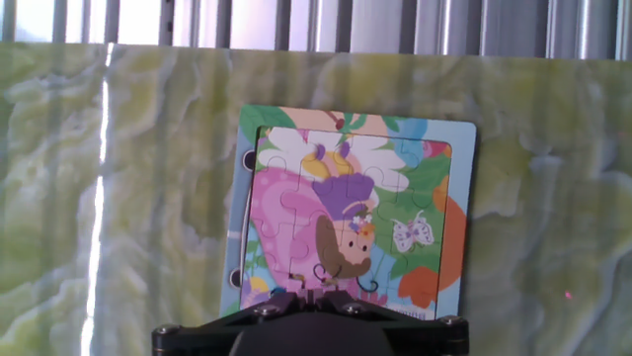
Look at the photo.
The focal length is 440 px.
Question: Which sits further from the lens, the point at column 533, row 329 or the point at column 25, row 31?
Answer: point at column 25, row 31

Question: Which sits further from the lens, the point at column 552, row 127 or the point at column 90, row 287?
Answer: point at column 90, row 287

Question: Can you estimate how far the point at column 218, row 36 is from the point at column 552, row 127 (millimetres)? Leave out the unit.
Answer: 220

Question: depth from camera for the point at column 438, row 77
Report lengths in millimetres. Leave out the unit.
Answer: 279

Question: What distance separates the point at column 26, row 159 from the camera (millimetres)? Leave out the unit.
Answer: 317

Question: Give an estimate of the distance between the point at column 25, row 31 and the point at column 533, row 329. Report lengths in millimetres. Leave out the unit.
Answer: 395

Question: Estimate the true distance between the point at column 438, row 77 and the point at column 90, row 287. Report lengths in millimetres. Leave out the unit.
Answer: 272

